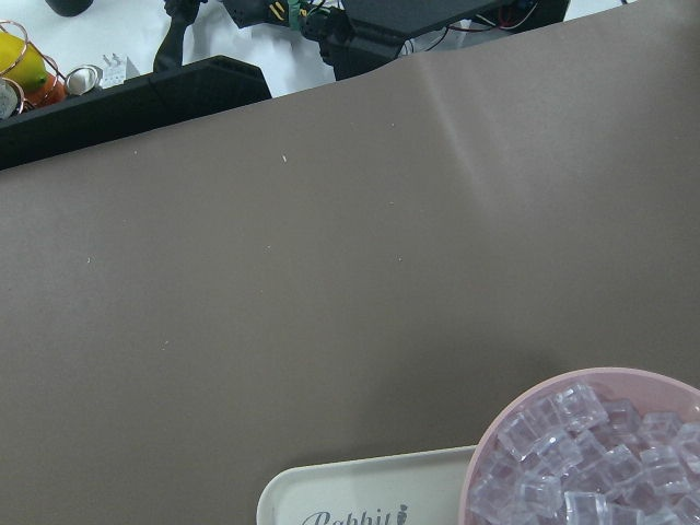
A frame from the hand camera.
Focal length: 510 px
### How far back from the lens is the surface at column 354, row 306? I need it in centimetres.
I'd estimate 45.6 centimetres.

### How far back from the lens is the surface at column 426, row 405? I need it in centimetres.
I'd estimate 42.2 centimetres.

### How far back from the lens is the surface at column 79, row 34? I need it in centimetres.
I'd estimate 73.4 centimetres.

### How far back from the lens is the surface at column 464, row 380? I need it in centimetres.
I'd estimate 42.5 centimetres.

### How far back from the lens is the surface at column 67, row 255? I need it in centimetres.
I'd estimate 50.5 centimetres.

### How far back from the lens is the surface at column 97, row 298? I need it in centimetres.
I'd estimate 48.6 centimetres.

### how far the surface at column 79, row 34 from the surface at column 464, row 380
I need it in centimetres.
~72.1 centimetres

